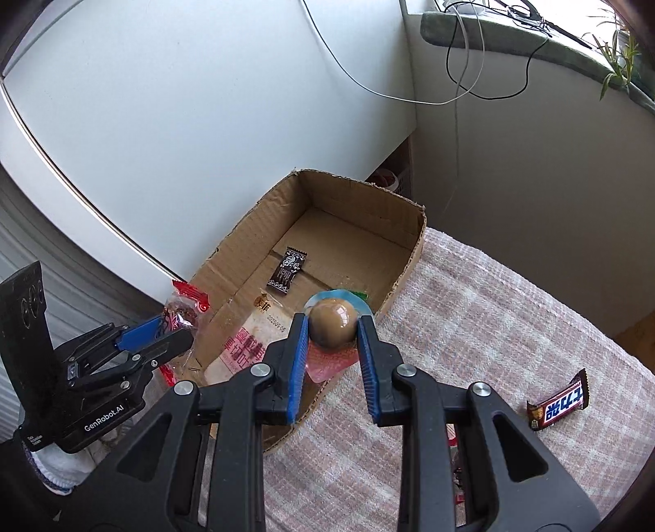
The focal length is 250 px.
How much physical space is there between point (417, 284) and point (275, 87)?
0.29 meters

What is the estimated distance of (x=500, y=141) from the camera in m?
0.41

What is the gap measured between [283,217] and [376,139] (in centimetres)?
30.6

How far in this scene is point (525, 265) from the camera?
0.58 m

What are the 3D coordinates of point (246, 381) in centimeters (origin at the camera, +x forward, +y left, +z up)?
(7.1, 2.6, -3.9)

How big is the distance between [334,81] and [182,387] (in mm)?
415

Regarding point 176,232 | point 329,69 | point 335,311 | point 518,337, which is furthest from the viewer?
point 329,69

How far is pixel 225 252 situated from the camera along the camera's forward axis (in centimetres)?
25.6

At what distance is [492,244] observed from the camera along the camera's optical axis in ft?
2.09

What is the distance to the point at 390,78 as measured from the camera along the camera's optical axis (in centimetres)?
40.5

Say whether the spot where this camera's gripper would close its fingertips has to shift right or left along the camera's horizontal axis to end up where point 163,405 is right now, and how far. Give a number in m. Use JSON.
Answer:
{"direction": "left", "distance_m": 0.051}

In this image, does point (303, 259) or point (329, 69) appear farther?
point (329, 69)

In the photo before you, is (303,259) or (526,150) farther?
(526,150)

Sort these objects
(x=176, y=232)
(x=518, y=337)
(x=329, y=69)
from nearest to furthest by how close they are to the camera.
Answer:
(x=518, y=337)
(x=176, y=232)
(x=329, y=69)

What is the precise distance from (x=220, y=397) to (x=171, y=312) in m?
0.13

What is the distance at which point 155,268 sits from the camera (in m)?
0.25

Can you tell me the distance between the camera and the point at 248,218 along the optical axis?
26.4 centimetres

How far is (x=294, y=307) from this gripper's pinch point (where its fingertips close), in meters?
0.13

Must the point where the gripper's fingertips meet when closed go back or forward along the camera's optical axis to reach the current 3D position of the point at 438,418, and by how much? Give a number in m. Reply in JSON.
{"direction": "back", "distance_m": 0.074}

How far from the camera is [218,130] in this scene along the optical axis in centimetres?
24.4

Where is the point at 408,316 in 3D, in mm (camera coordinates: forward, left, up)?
(224, -75, -54)

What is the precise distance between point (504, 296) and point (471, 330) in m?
0.05

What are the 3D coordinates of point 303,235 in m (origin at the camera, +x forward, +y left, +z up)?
(0.300, 0.031, 0.027)

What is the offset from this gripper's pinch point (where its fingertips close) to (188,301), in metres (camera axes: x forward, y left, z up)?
(0.042, 0.109, 0.003)

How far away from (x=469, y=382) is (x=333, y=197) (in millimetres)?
238

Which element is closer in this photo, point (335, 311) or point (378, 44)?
point (335, 311)

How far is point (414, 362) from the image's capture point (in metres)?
0.20
